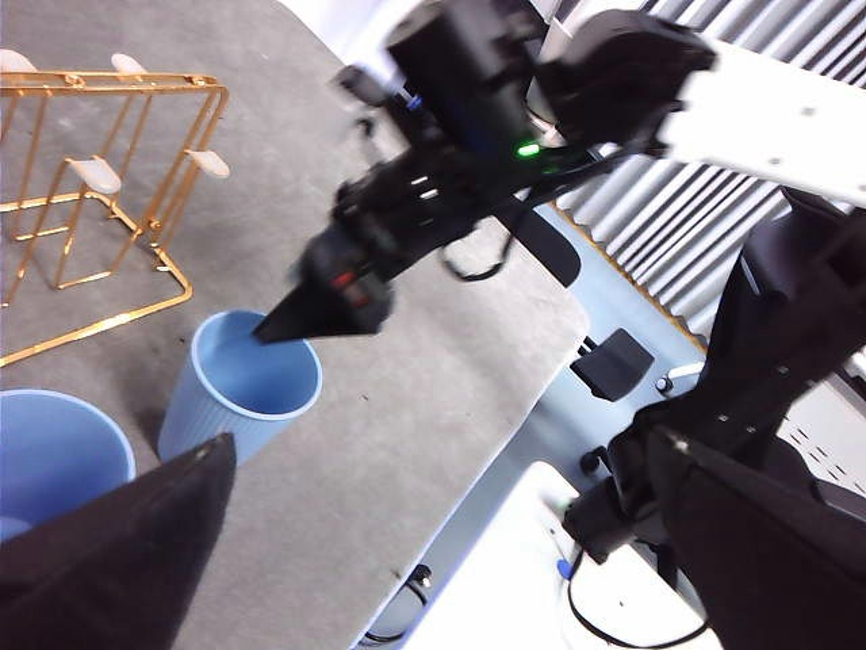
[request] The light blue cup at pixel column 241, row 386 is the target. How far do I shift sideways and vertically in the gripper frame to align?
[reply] Go 14 centimeters left and 12 centimeters down.
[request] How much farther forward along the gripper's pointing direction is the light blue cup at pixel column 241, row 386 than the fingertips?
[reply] Estimated 27 centimeters.
